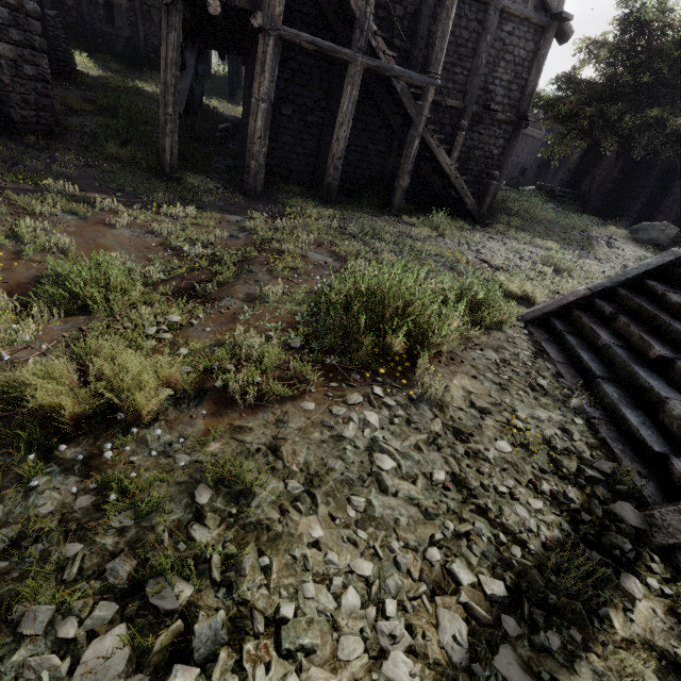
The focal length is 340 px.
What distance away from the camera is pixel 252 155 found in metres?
9.69

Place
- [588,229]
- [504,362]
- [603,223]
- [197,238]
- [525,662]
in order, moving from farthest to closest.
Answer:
[603,223] > [588,229] > [197,238] > [504,362] > [525,662]

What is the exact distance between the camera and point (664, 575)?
2305mm

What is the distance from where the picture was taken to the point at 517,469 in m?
2.85

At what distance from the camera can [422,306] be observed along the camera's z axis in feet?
13.1

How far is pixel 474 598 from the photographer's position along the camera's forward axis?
6.37 ft

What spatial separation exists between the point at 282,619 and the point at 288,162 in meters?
13.0

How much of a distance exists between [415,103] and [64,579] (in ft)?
40.6

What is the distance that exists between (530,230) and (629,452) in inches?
513

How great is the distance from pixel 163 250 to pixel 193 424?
5019mm

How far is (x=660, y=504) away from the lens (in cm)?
278

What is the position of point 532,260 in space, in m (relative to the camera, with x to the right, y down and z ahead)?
(5.56, -2.33, 9.86)

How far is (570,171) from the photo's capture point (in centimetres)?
2977

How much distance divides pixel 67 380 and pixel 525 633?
11.4ft

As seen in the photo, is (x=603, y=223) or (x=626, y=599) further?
(x=603, y=223)

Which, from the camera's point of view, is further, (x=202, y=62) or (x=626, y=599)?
(x=202, y=62)

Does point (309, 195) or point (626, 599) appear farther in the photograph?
point (309, 195)

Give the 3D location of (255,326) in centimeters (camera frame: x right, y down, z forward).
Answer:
(-98, -17, 393)

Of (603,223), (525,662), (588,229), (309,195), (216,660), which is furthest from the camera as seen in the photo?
(603,223)

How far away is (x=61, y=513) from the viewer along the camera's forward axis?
189cm

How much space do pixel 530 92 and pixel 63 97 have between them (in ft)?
56.6

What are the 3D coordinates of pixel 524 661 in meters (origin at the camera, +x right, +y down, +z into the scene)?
(0.94, 1.64, 1.74)

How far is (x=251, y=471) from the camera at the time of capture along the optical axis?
233 centimetres
